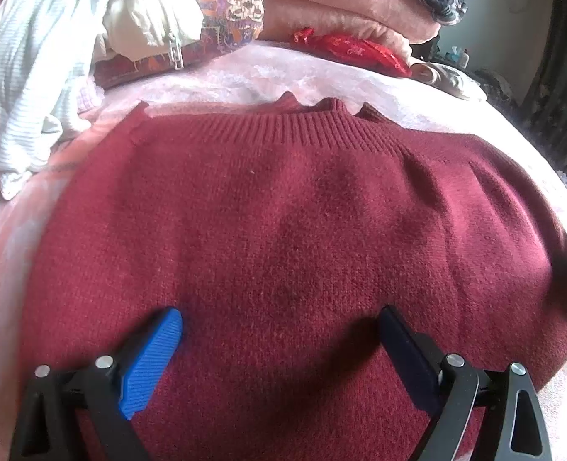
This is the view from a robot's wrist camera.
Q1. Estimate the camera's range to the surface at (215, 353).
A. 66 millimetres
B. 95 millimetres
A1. B.

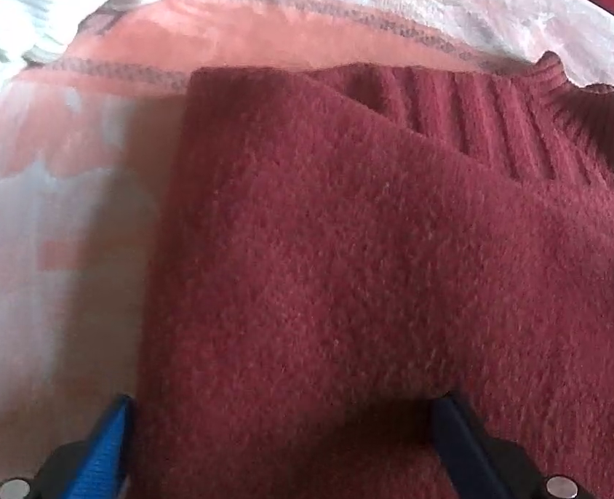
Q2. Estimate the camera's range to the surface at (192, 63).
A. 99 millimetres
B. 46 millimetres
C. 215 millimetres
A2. C.

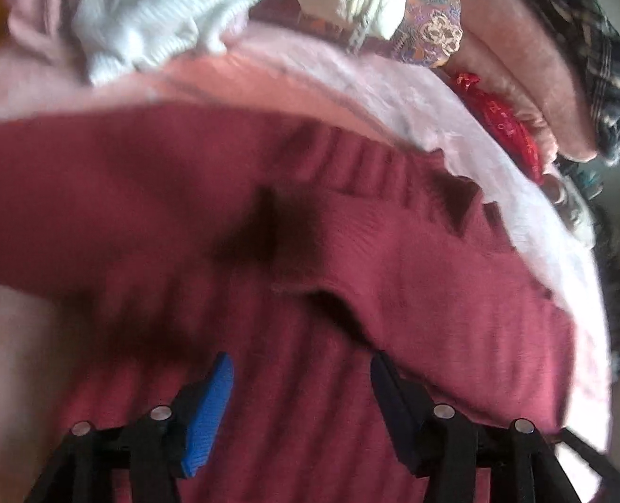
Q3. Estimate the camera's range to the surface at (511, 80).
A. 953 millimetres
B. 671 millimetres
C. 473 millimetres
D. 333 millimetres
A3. C.

